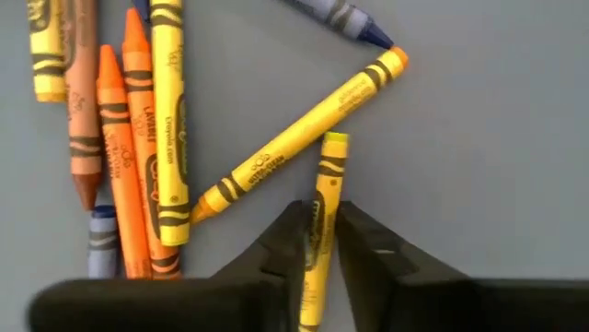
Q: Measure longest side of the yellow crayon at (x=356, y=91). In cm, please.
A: I'd guess 8.3 cm.
